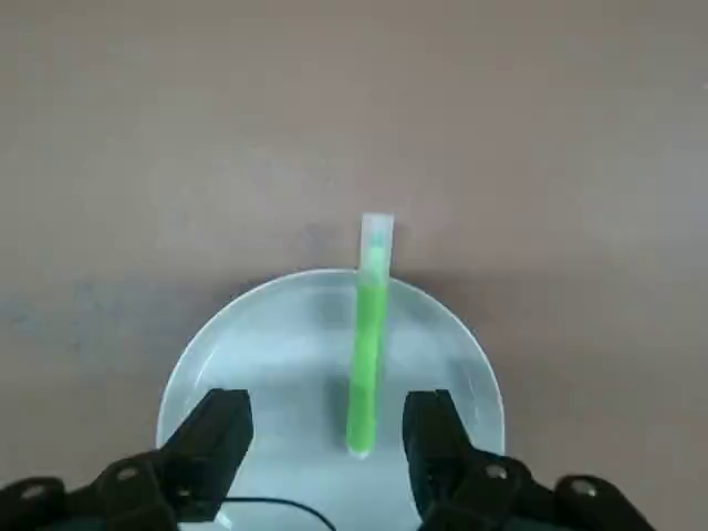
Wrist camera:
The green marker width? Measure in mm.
Around 16 mm
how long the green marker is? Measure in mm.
Around 135 mm
